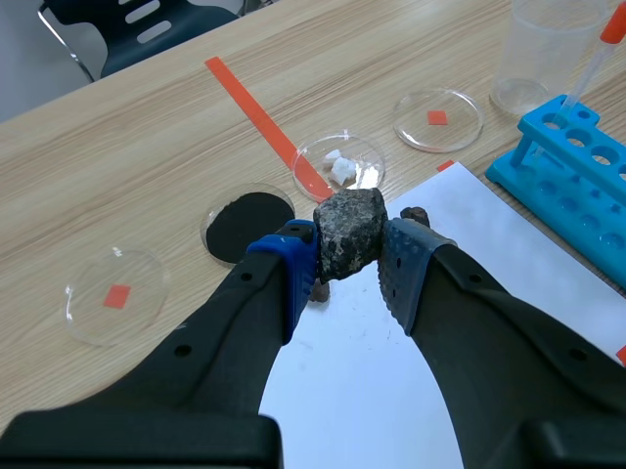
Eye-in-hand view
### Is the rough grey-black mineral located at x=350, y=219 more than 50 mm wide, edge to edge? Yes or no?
no

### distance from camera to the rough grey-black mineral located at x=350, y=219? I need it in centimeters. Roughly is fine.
14 cm.

